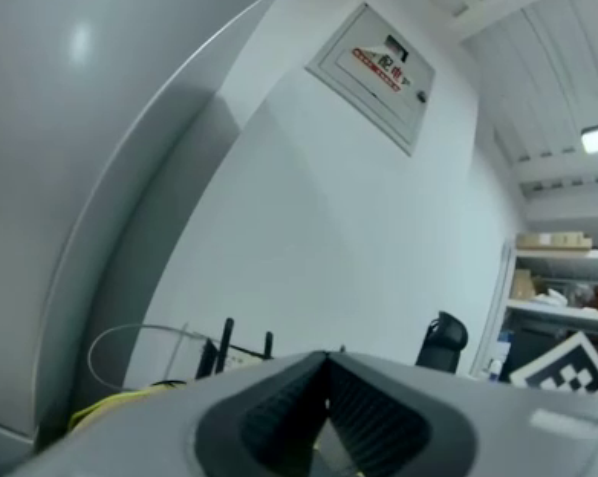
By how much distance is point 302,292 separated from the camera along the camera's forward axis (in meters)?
0.54

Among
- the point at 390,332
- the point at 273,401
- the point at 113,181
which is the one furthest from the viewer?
the point at 390,332

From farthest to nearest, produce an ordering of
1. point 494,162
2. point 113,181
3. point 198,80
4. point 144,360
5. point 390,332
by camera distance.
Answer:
point 494,162 > point 390,332 > point 144,360 > point 198,80 > point 113,181

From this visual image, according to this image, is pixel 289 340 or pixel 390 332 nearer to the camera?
pixel 289 340

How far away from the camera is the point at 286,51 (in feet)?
2.31

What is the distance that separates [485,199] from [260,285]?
1534 mm

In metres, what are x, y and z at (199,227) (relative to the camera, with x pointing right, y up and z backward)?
(-0.207, 0.024, -0.463)

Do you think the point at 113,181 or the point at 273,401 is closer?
the point at 273,401

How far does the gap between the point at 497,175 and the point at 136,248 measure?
6.930ft

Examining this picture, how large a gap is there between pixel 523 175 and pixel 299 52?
2127mm

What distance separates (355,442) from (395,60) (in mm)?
985

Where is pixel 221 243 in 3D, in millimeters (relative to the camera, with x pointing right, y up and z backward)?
(-166, -11, -478)

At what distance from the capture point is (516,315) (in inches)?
48.91

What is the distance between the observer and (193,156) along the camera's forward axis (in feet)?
2.00

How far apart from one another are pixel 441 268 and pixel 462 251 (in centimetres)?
54.9

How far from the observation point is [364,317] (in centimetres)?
61.0

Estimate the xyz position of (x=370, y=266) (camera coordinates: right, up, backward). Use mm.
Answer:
(199, -79, -617)

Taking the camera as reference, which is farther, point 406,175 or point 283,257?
point 406,175

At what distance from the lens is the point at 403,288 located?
66.3 centimetres

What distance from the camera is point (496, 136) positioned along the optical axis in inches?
53.56

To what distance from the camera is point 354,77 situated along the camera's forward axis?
23.29 inches

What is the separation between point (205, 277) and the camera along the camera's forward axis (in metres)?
0.47

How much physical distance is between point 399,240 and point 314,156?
14.02 inches
